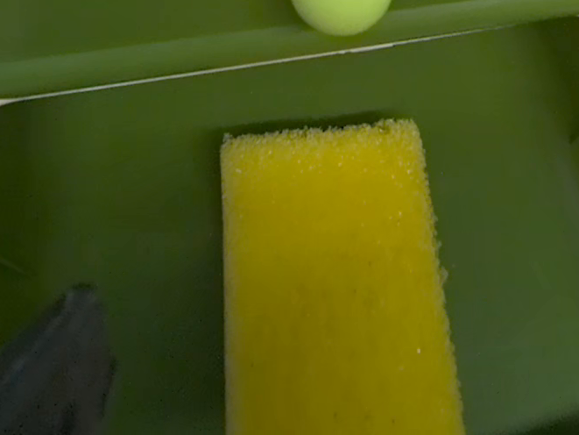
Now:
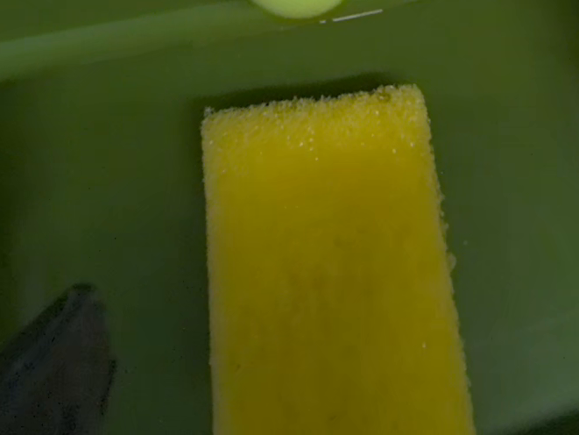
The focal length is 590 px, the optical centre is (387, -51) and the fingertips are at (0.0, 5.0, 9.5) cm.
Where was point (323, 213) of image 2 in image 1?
[328, 231]
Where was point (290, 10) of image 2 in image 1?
[335, 28]
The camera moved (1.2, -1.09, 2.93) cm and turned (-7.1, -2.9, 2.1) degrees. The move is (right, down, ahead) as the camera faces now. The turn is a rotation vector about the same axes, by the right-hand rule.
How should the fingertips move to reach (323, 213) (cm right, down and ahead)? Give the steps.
In image 1: (328, 231)
Lens distortion: small
Corrected for the turn = (328, 231) rotated by (7.1, 2.9, -2.1) degrees = (369, 146)
Disparity in y = 146 - 213 = -67 px
Pixels from centre = 146 - (-51) = 197 px
Depth = (focal length * move down - pixels from centre * move ahead) / disparity = (590 * (-1.09) - 197 * 2.93) / (-67) = (-643.1 - 577.21) / (-67) = -1220.31 / (-67) = 18.2 cm
Right of the camera ≈ -2.0 cm
Down from the camera ≈ 7.6 cm
Offset = (right, down, depth) - fingertips = (-2.0, 7.6, 18.2) - (0.0, 5.0, 9.5) = (-2.0, 2.6, 8.7) cm
Would closing now pinch that exact spot? no
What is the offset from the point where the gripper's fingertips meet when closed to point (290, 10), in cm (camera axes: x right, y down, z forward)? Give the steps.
In image 1: (335, 28)
Lens distortion: small
Corrected for the turn = (335, 28) rotated by (7.1, 2.9, -2.1) degrees = (367, -44)
Disparity in x = 367 - 290 = 77 px
Pixels from centre = 367 - 387 = -20 px
Depth = (focal length * move right - pixels from centre * move ahead) / disparity = (590 * 1.2 - (-20) * 2.93) / 77 = (708 - (-58.6)) / 77 = 766.6 / 77 = 10.0 cm
Right of the camera = (x - centre x) * depth / focal length = (290 - 387) * 10.0 / 590 = -1.6 cm
Down from the camera = (y - centre y) * depth / focal length = (10 - (-51)) * 10.0 / 590 = 1.0 cm
Offset = (right, down, depth) - fingertips = (-1.6, 1.0, 10.0) - (0.0, 5.0, 9.5) = (-1.6, -4.0, 0.5) cm
Would closing now pinch that exact spot? no
